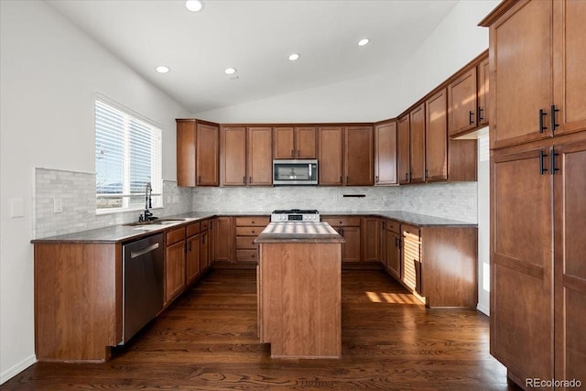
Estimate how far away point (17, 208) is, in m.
1.856
